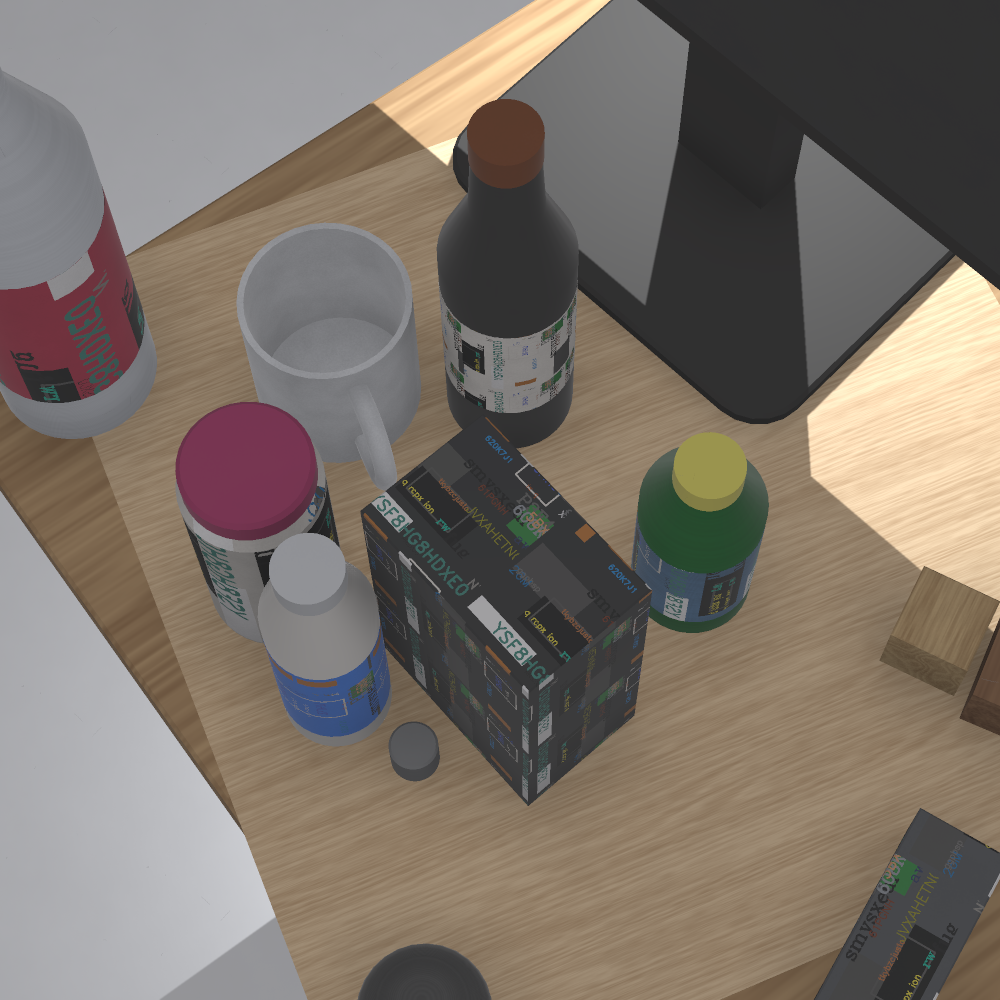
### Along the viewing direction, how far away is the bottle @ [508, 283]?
947 mm

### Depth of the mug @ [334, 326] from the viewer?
1108 mm

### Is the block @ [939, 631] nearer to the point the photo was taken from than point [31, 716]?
Yes

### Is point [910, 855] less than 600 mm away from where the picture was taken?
No

